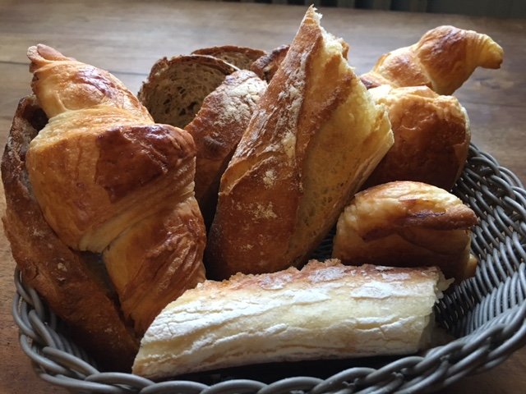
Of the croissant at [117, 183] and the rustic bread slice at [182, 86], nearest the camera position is the croissant.
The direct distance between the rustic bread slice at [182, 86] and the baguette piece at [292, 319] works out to 21.0 centimetres.
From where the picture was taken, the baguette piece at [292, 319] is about 39.7 centimetres away.
